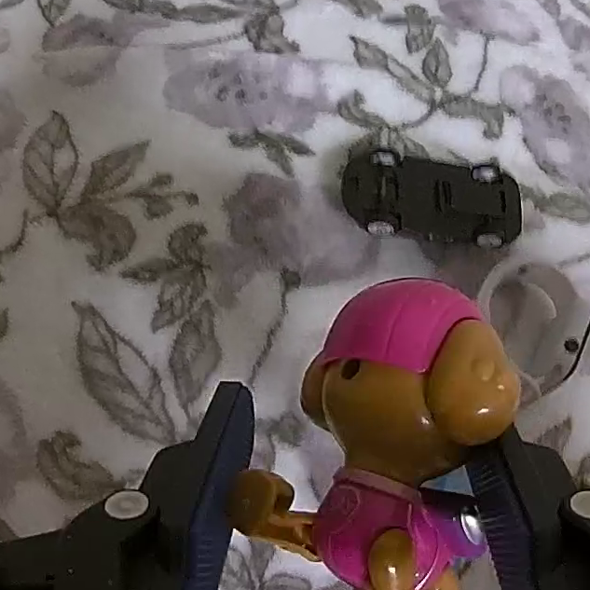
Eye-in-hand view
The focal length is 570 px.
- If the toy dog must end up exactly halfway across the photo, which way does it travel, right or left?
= left
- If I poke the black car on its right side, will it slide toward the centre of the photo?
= yes
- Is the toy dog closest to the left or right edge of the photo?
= right
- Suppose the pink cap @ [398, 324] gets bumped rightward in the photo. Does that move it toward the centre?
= no
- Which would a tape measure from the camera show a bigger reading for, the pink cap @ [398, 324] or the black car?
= the black car
